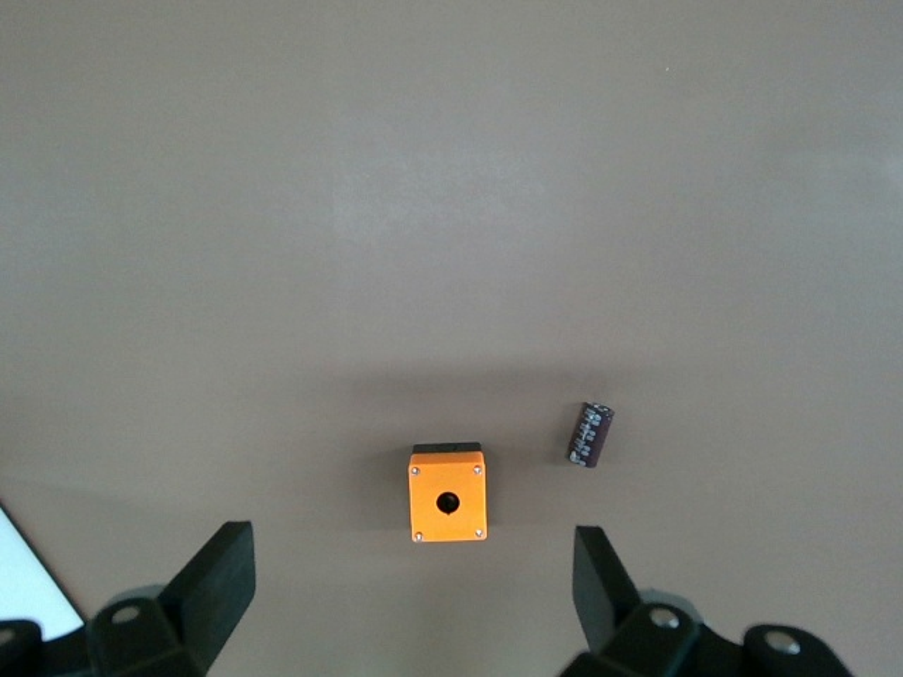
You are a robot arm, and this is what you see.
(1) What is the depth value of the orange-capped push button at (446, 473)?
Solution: 512 mm
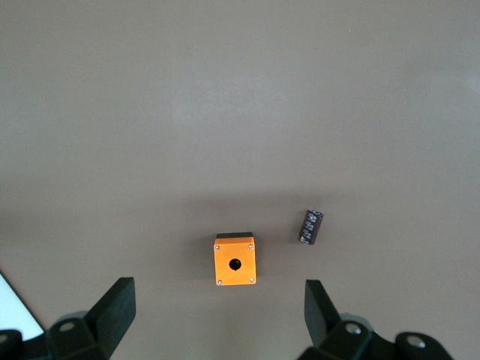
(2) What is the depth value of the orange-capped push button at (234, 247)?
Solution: 509 mm
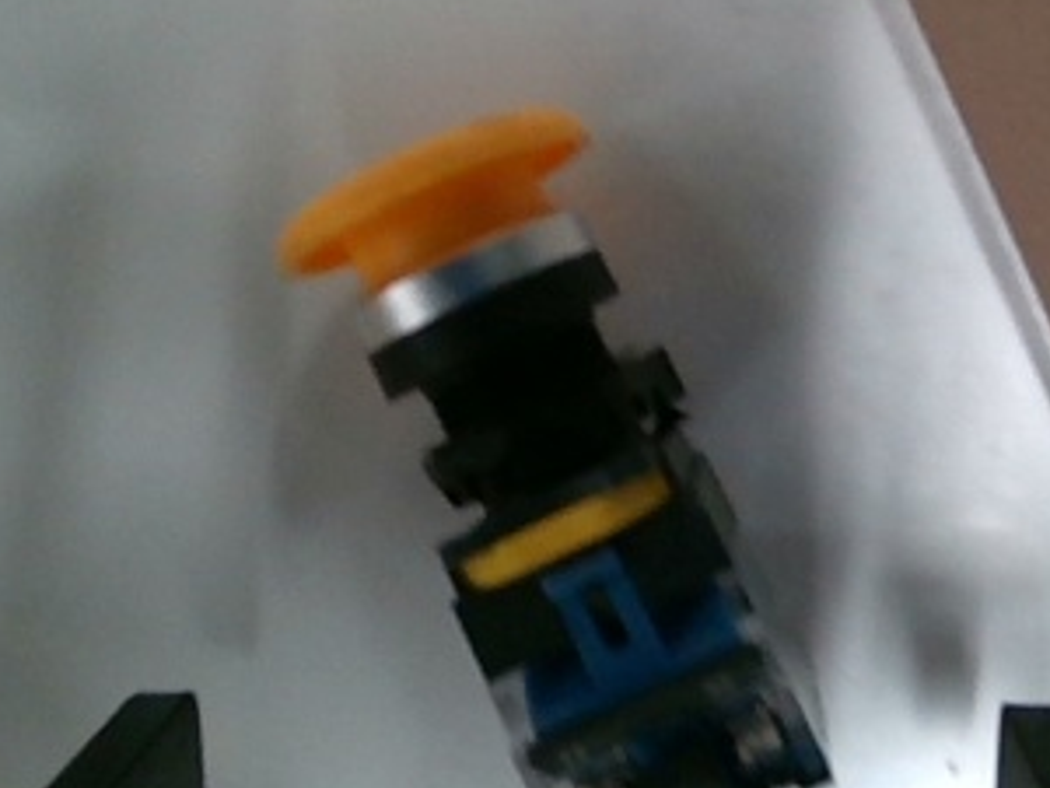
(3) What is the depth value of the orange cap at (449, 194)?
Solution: 152 mm
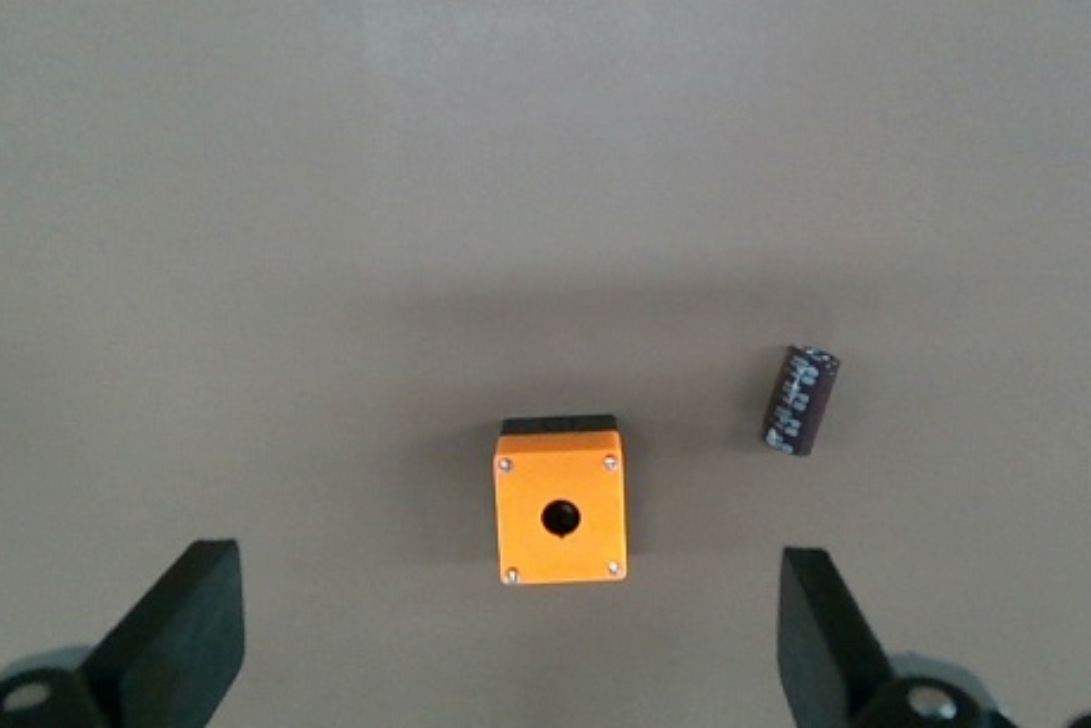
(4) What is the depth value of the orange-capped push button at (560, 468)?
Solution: 510 mm
